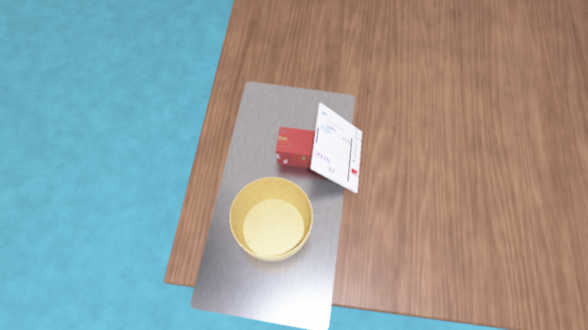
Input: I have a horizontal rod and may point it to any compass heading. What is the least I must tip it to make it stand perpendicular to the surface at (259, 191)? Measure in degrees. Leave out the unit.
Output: 9
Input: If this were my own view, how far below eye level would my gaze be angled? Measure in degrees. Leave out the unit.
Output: 66
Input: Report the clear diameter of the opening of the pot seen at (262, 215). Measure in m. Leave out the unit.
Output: 0.125
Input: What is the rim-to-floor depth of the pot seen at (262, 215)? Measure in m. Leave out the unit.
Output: 0.073
